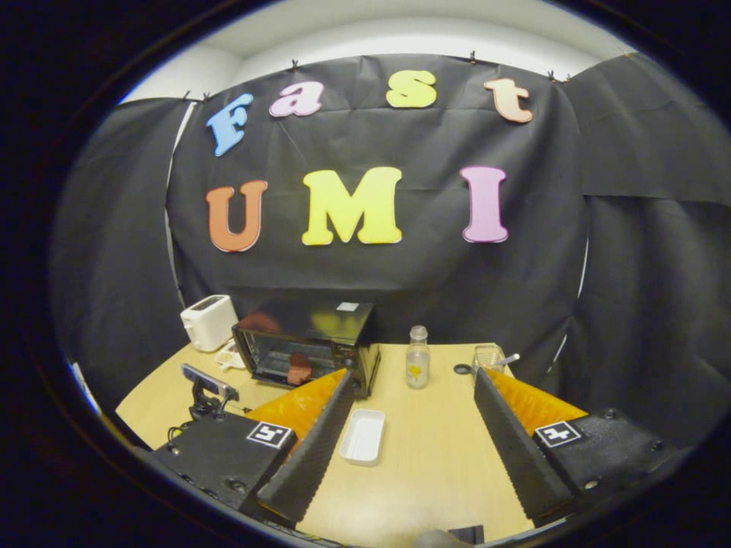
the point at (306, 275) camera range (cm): 87.3
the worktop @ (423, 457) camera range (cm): 33.1
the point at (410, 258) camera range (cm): 79.7
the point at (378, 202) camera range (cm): 78.6
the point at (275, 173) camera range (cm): 80.4
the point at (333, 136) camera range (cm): 75.8
